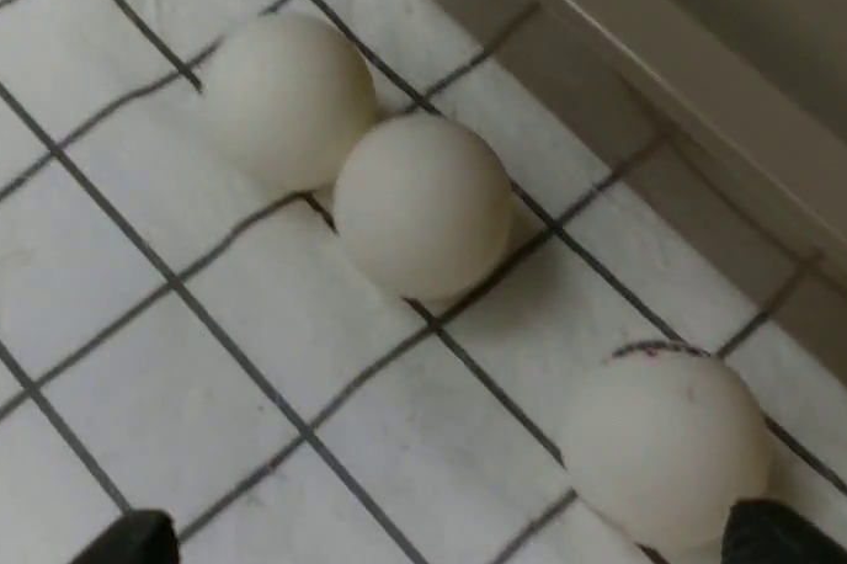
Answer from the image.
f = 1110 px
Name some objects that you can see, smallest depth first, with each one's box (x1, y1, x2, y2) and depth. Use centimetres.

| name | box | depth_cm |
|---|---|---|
| white ball | [558, 344, 771, 549] | 20.8 |
| white ball | [334, 116, 512, 300] | 23.6 |
| white ball | [202, 15, 377, 192] | 24.7 |

